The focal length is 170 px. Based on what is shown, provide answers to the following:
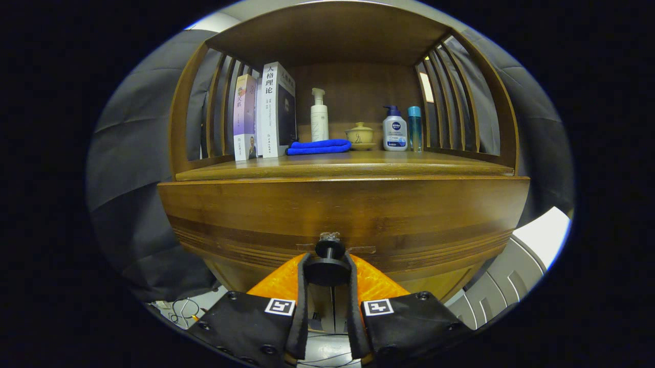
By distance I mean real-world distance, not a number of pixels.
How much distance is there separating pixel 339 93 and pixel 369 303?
1.806 ft

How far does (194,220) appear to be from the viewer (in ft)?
0.57

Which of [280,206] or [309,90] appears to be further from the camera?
[309,90]

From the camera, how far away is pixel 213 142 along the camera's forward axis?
0.28 meters

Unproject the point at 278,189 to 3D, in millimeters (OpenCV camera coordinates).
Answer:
(-48, -1, 146)

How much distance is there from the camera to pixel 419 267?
0.509ft

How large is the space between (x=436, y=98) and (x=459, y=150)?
184 millimetres

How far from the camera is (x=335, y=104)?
0.45m

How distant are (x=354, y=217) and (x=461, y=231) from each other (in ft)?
0.41

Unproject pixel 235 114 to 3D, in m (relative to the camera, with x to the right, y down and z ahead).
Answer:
(-0.209, -0.190, 0.282)

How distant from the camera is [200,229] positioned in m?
0.18

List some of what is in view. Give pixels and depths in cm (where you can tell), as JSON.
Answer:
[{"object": "soft cloth", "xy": [318, 147], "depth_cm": 34.1}, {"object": "smooth wooden countertop", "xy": [389, 163]}, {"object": "shelf", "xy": [343, 161]}]

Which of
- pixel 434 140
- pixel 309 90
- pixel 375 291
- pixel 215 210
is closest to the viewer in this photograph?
pixel 375 291

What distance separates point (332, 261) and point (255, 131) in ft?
1.17

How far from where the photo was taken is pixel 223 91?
10.61 inches

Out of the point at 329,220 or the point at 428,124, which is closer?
the point at 329,220

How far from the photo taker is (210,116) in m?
0.25

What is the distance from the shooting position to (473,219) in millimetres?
135
